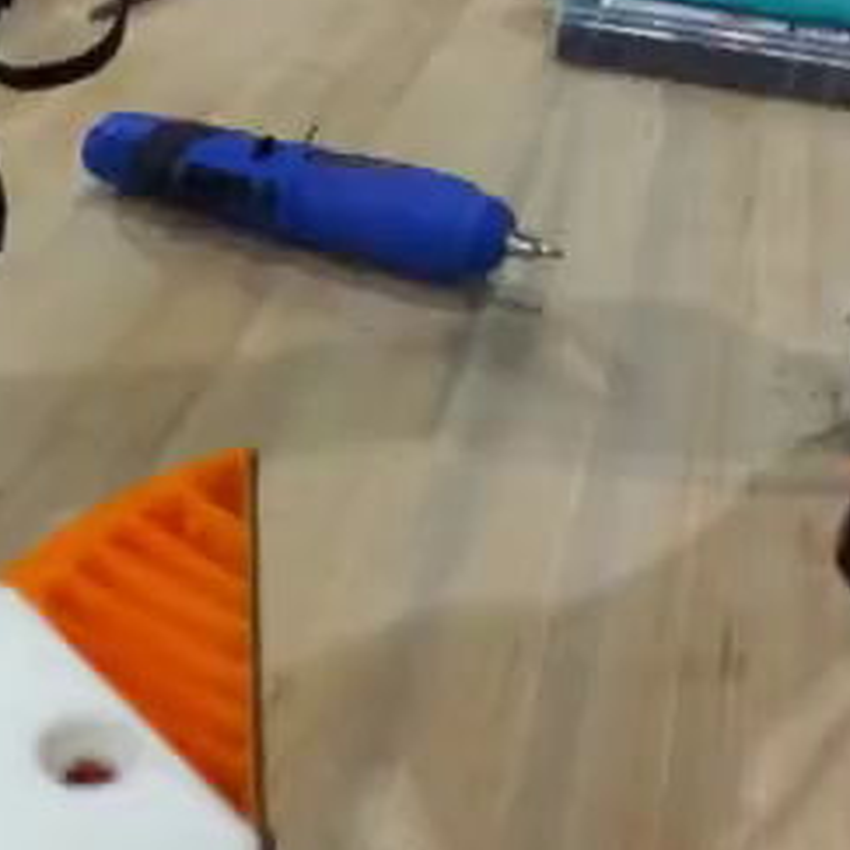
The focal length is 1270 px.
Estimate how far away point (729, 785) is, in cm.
35.6
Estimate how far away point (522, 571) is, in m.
0.42
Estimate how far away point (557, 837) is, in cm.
33.9
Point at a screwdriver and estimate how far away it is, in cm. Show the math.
Position in the image: (376, 211)
Opposite edges: (86, 140), (557, 258)
Size in pixels = √((557 - 86)² + (258 - 140)²) = 486 px
Actual size ≈ 22.8 cm
Distance = focal length × actual size / size in pixels = 1270 × 22.8 / 486 = 59.6 cm
